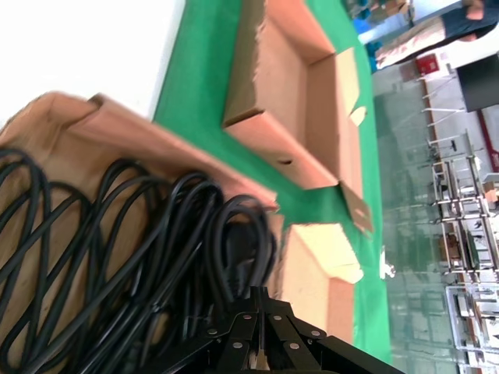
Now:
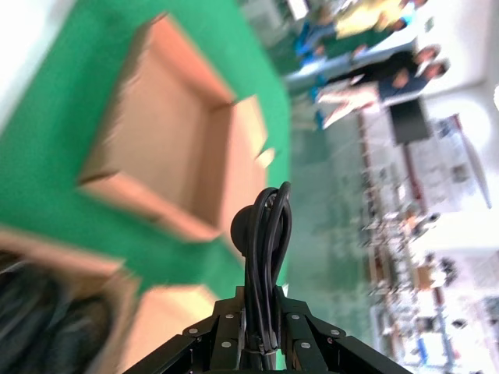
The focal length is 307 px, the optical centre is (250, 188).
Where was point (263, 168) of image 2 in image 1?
[356, 126]
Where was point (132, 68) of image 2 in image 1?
[257, 16]
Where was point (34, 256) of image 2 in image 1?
[219, 179]
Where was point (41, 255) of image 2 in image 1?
[224, 178]
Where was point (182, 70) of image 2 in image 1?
[286, 24]
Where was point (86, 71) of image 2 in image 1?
[216, 24]
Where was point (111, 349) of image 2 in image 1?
[275, 273]
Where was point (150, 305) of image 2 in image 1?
[294, 240]
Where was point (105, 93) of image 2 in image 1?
[231, 45]
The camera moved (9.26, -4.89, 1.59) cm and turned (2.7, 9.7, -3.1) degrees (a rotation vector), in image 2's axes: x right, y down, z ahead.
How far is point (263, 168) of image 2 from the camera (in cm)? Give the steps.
In image 1: (356, 126)
Lens distortion: small
With the camera's turn undone = (356, 126) rotated by (-2.7, -9.7, 3.1) degrees = (303, 147)
Parallax in x = 303 - 263 = 40 px
Pixels from centre = 303 - 250 = 53 px
Depth = (focal length * move right - pixels from centre * move ahead) / parallax = (307 * 9.26 - 53 * 1.59) / 40 = (2842.82 - 84.27) / 40 = 2758.55 / 40 = 69.0 cm
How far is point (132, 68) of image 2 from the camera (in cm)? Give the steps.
In image 1: (257, 16)
Lens distortion: small
With the camera's turn undone = (257, 16) rotated by (-2.7, -9.7, 3.1) degrees = (214, 33)
Parallax in x = 214 - 132 = 82 px
Pixels from centre = 214 - 250 = -36 px
Depth = (focal length * move right - pixels from centre * move ahead) / parallax = (307 * 9.26 - (-36) * 1.59) / 82 = (2842.82 - (-57.24)) / 82 = 2900.06 / 82 = 35.4 cm
